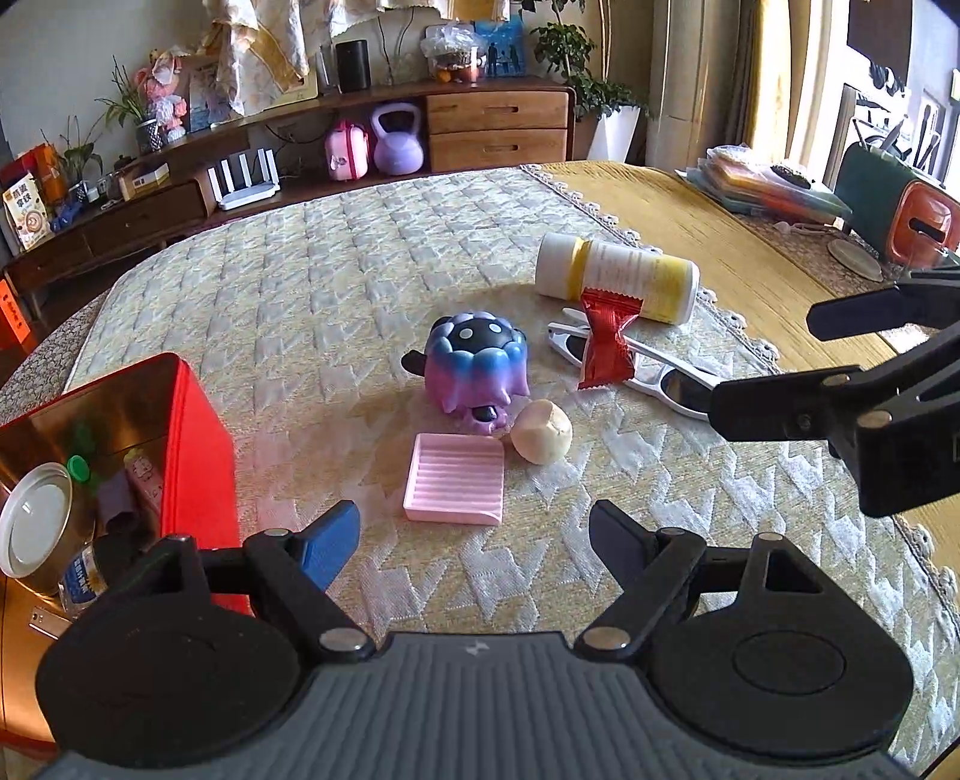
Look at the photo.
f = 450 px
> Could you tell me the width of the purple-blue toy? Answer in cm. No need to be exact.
5cm
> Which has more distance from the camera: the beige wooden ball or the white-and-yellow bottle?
The white-and-yellow bottle
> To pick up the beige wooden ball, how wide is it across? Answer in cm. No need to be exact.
3cm
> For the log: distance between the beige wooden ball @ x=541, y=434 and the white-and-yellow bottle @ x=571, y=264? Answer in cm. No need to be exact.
13cm
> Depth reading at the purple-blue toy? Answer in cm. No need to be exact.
20cm
